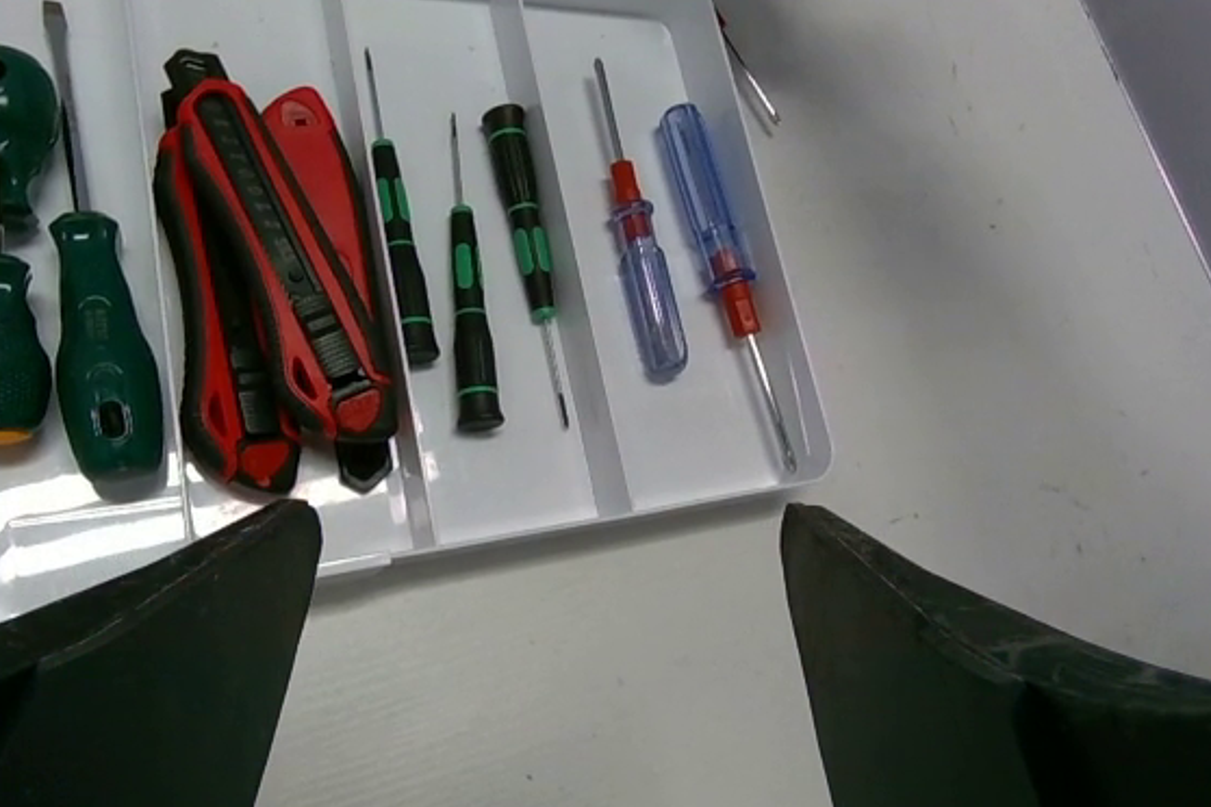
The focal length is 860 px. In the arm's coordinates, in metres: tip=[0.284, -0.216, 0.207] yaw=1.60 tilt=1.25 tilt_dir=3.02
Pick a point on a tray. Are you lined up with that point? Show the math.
Tray: pixel (474, 27)
Spot straight below the gripper: (354, 628)
Error right in the image ≈ 0.029 m
Error up in the image ≈ 0.279 m
Image right, in the arm's axes = (cos(yaw), sin(yaw)) = (cos(1.60), sin(1.60)) = (-0.029, 1.000)
Image up, in the arm's axes = (-sin(yaw), cos(yaw)) = (-1.000, -0.029)
Move = error right · image right + error up · image up = 0.029 · (-0.029, 1.000) + 0.279 · (-1.000, -0.029) = (-0.280, 0.021) m
Goal = tip + move = (0.284, -0.216) + (-0.280, 0.021) = (0.004, -0.195) m
Length of the move = √((-0.280)² + 0.021²) = 0.281 m
Lined up (within 0.02 m)? 0.281 ≥ 0.02, so no
